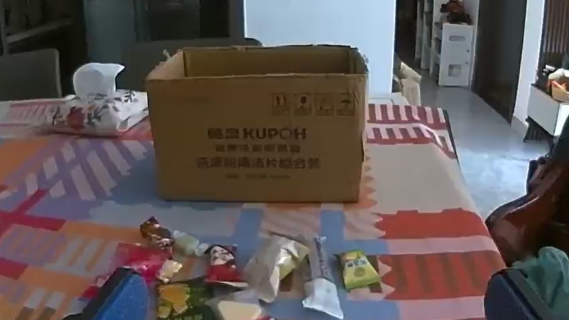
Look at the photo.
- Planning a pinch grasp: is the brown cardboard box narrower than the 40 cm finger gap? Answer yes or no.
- yes
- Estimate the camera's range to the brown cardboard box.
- 41.6 cm
